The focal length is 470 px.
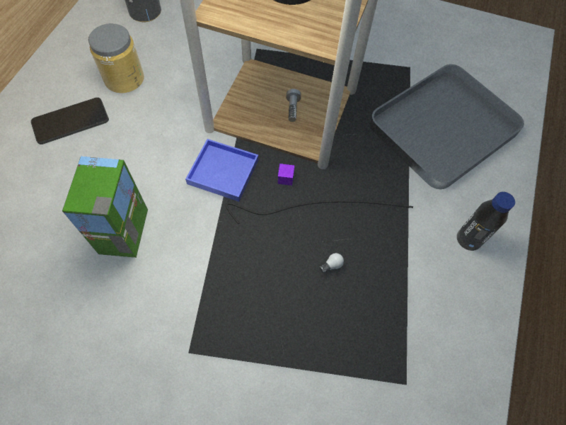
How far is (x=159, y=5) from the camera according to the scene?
1063 millimetres

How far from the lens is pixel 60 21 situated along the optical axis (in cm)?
106.0

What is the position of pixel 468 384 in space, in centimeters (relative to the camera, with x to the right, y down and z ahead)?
(28.7, 26.6, 72.2)

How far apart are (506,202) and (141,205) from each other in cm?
59.1

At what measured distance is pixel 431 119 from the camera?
37.55 inches

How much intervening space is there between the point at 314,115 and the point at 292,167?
145mm

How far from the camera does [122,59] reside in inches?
35.07

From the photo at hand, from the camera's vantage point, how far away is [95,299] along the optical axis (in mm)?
767

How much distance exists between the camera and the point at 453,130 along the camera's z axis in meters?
0.942

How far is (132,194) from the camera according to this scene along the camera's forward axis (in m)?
0.755

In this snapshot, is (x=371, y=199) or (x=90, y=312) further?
(x=371, y=199)

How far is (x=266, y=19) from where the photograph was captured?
2.299 ft

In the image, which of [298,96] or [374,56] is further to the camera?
[374,56]

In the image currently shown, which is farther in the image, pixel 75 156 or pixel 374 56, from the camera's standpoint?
pixel 374 56

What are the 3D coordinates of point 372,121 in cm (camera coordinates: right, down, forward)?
(17.7, -18.0, 92.6)

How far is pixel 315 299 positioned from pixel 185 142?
1.308 feet

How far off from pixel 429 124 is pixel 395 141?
10.4 centimetres
